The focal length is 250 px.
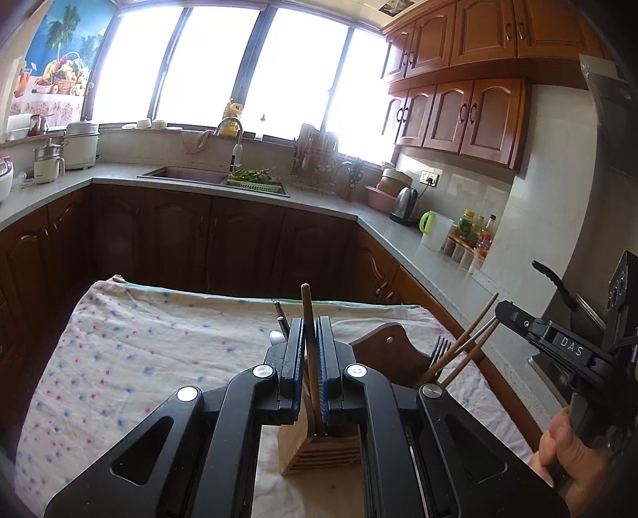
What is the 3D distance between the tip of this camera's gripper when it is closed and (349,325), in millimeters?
370

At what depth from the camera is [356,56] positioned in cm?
141.4

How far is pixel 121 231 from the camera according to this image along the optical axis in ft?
3.310

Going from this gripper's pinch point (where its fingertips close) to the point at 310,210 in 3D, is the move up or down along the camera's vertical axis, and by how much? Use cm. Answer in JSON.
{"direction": "up", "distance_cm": 28.0}

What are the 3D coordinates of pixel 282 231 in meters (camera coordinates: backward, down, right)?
(-1.194, -0.146, -0.121)

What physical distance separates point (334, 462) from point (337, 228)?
44.07 inches

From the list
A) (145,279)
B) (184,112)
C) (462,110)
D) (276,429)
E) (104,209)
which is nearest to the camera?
(276,429)

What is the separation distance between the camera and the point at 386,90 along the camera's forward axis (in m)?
1.435

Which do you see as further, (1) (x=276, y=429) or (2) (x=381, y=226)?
(2) (x=381, y=226)

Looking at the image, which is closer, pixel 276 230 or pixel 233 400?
pixel 233 400

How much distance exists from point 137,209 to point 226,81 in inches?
45.31

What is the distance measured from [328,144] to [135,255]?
127.7 centimetres

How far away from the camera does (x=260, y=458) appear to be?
0.207 metres

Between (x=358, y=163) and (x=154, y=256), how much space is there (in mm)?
1313

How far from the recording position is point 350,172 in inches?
58.47

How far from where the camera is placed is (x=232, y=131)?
4.509 feet

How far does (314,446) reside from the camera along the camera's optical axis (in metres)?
0.151

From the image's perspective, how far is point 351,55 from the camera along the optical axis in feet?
4.606

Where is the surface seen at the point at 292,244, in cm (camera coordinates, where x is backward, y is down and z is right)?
(-123.3, -8.8, -7.4)

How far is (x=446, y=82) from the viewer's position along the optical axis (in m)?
0.884

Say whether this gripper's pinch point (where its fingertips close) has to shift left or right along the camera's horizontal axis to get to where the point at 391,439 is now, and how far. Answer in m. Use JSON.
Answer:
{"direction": "right", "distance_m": 0.021}

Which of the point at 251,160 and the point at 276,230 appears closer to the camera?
the point at 276,230

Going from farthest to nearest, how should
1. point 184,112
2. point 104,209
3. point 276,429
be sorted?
point 184,112, point 104,209, point 276,429

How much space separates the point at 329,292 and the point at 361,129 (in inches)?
50.56

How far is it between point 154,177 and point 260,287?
82.0 cm

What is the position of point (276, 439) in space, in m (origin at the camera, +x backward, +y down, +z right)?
(-0.236, 0.212, -0.036)

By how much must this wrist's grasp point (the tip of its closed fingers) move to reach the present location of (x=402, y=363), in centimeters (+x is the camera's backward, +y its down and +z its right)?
(-7.8, 6.3, 9.1)
